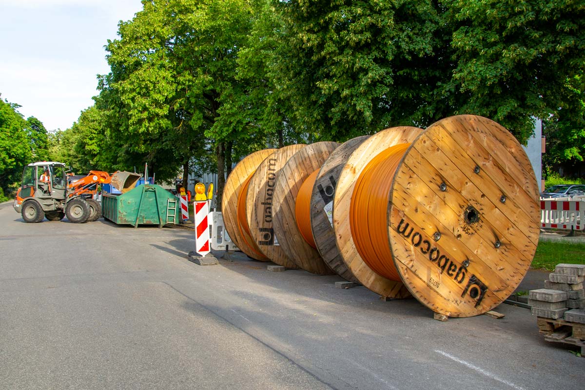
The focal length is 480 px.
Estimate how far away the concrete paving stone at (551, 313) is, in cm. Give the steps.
Opposite edges: (530, 308), (567, 310)
Real size ≈ 38.0 cm
Size in pixels = √((567 − 530)² + (310 − 308)²) = 37 px
Distance from the camera = focal length × real size / size in pixels = 480 × 38.0 / 37 = 493.0 cm
